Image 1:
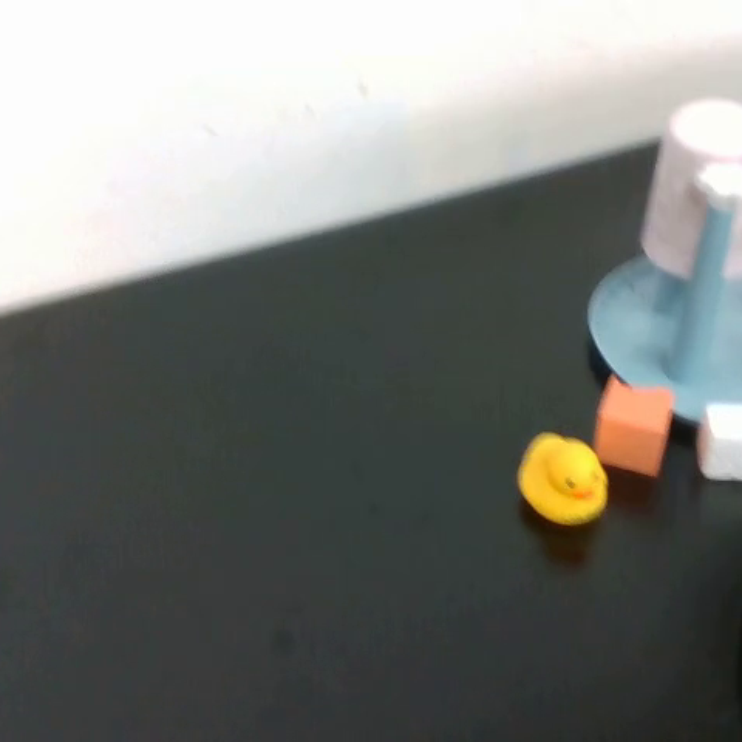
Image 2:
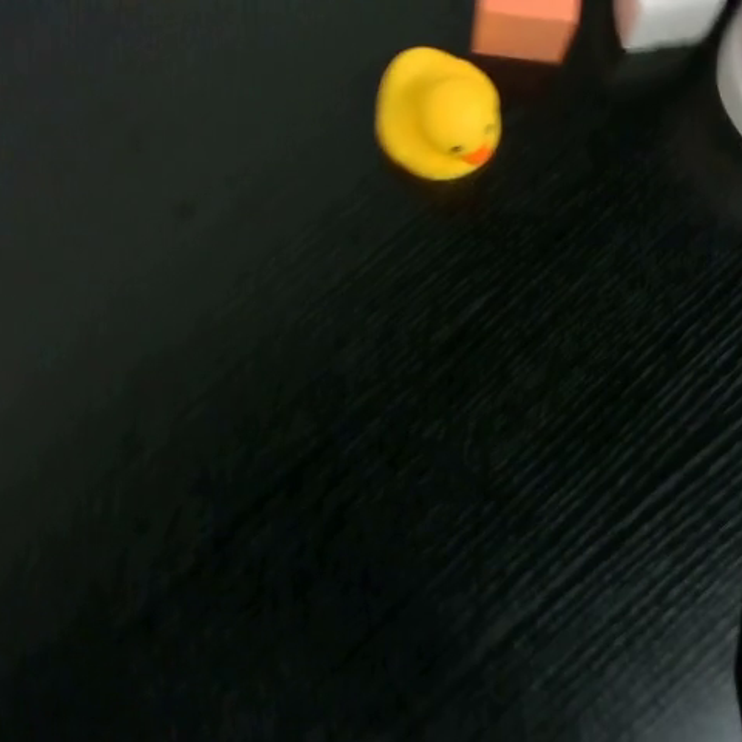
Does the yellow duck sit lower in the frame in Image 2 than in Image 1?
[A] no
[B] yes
A

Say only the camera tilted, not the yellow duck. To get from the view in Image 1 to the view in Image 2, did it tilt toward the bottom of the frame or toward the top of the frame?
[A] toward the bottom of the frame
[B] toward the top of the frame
A

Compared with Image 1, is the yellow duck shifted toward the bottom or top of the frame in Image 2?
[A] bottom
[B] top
B

